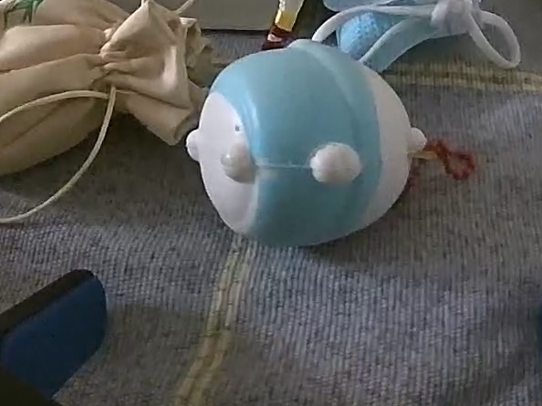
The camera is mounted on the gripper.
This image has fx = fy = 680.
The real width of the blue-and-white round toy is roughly 4.6 cm.
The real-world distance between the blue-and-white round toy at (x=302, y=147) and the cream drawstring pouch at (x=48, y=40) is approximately 8.2 cm.
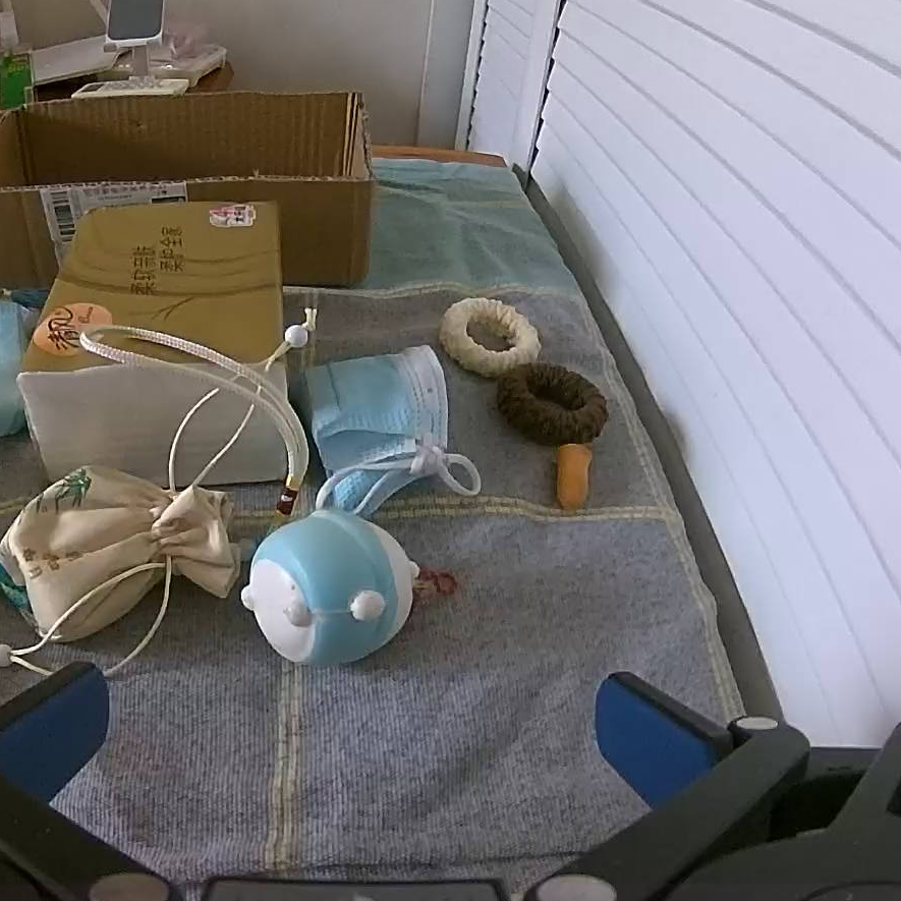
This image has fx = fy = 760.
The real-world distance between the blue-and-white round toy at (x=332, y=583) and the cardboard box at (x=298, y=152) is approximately 34.8 cm.
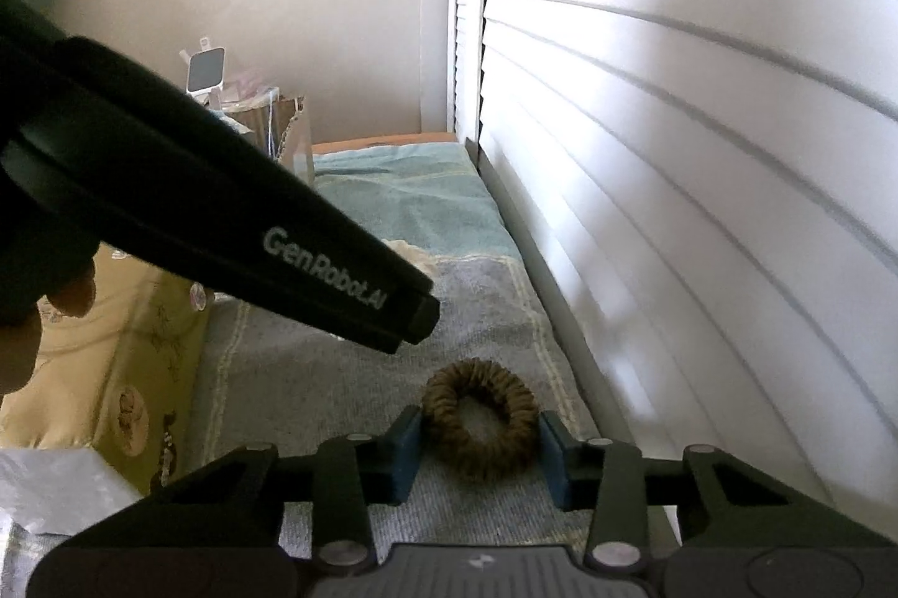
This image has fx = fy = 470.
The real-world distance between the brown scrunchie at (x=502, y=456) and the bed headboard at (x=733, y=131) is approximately 12.1 cm.
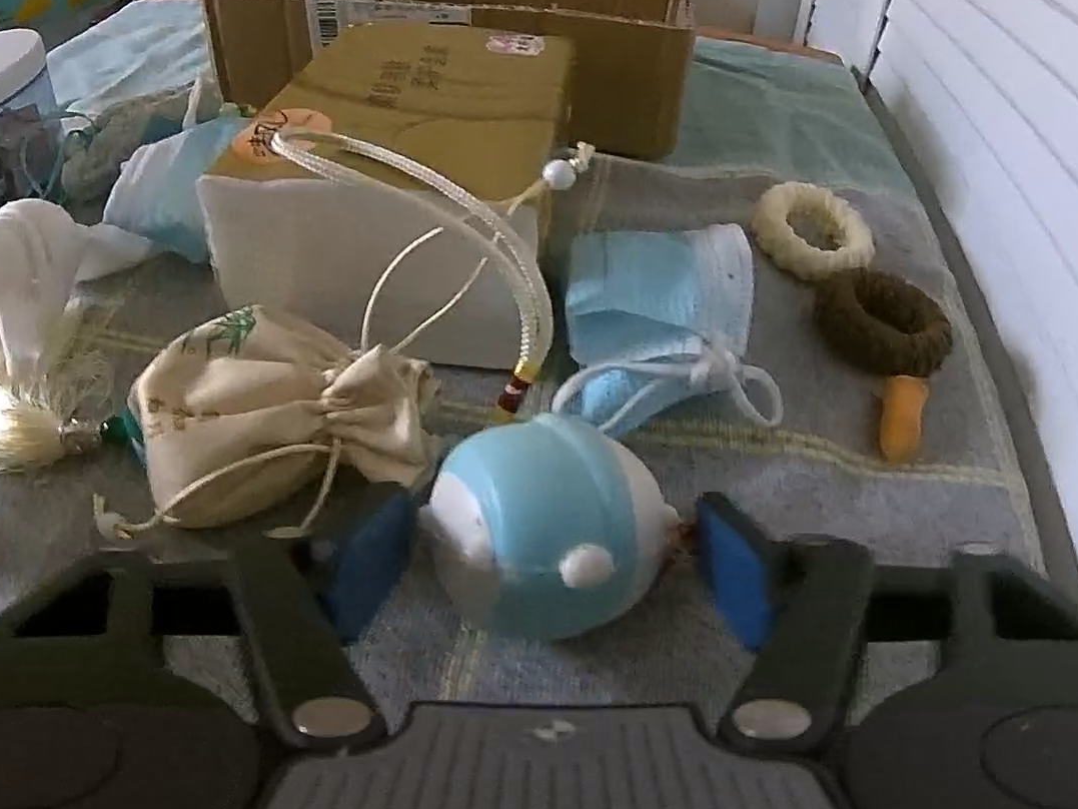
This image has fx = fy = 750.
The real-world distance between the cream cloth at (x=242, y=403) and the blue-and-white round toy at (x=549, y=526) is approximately 8.0 cm.
